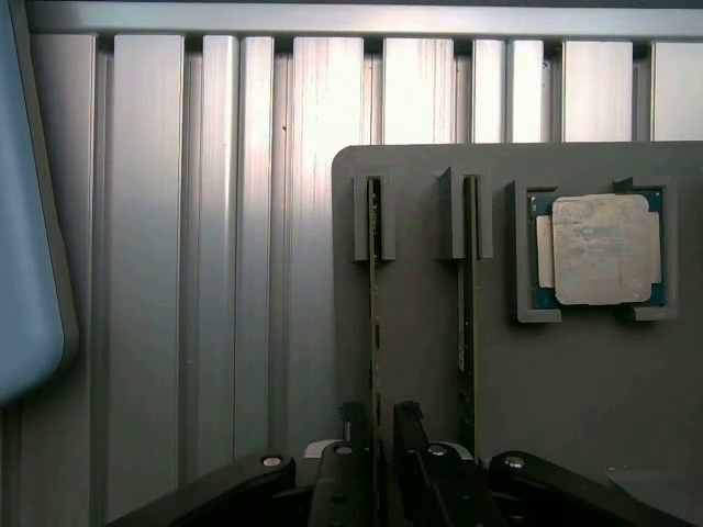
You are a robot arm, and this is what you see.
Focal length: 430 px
Tell me the distance between the camera and the ram at pixel [376, 320].
Around 17.0 centimetres.
quick q: the square silver processor chip at pixel [599, 249] under 29 centimetres from the cam?
yes
What is the distance between the camera and point [700, 238]?
Close to 18.2 centimetres.
What distance separates the grey holder at pixel [570, 384] from the camera?
Close to 18.2 centimetres.
What is the true 3D distance from the square silver processor chip at pixel [599, 249] to point [339, 125]?
Approximately 11.8 centimetres.
Give the depth of point [529, 439] relative to the camera.
Estimated at 18.2 centimetres.
What depth would a depth sensor at the camera report for point [376, 320]?
I'd say 17.0 centimetres.
Estimate the true distance between point [626, 60] and the ram at pixel [376, 320].
Straight line: 16.1 centimetres.
